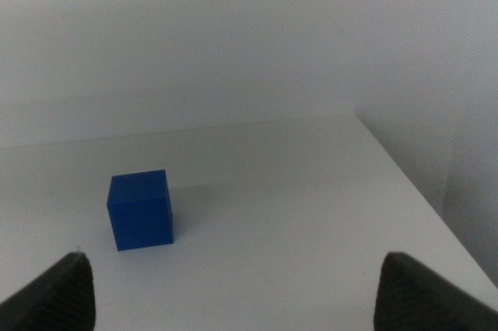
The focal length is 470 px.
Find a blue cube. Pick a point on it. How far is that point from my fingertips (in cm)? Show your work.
Where the fingertips would meet: pixel (232, 292), depth ~ 11.9 cm
Blue cube: pixel (139, 210), depth ~ 39.5 cm
Ahead = object depth - fingertip depth = 39.5 - 11.9 = 27.6 cm
Right of the fingertips ~ -6.2 cm
Down from the fingertips ~ 0.6 cm
Distance = sqrt(ahead**2 + right**2 + down**2) = sqrt(27.6**2 + (-6.2)**2 + 0.6**2) = 28.3 cm
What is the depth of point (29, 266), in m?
0.408
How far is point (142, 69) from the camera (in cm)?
59.6
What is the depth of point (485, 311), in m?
0.086
